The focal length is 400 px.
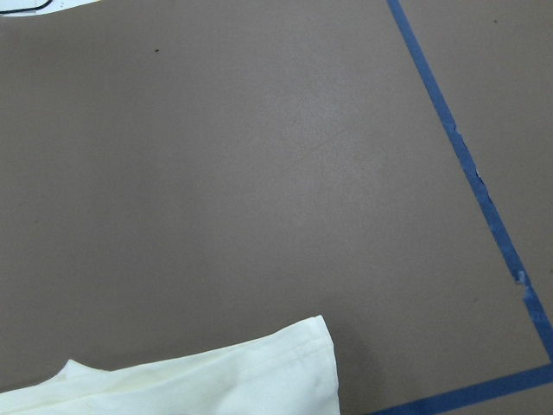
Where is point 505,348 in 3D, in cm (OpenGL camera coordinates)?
(14.2, -8.9, -25.0)

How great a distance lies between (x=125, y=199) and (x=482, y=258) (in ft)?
0.86

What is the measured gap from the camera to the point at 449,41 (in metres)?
0.34

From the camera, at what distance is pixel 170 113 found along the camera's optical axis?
0.33 m

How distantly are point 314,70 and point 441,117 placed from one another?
11.0 centimetres

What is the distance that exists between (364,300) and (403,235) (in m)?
0.05

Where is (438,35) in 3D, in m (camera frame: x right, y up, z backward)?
(0.138, 0.146, -0.341)

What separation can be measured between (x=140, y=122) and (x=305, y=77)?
0.467ft

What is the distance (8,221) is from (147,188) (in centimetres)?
11.0

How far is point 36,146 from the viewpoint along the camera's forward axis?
1.080 ft

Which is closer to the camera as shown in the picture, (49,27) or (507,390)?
(507,390)

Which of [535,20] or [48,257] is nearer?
[48,257]

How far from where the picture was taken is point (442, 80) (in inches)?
12.77

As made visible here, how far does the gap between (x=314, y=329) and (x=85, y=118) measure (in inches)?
9.94

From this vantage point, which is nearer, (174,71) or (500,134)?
(500,134)

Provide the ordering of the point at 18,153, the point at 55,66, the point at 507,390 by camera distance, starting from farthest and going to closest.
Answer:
the point at 55,66 → the point at 18,153 → the point at 507,390

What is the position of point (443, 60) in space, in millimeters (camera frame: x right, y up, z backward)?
(138, 121, -332)

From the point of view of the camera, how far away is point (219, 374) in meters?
0.25

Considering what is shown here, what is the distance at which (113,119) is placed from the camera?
334 millimetres

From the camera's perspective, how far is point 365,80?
330 mm

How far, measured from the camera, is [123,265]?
28.7cm

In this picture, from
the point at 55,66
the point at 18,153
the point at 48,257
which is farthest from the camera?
the point at 55,66

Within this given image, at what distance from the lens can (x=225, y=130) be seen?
0.32m
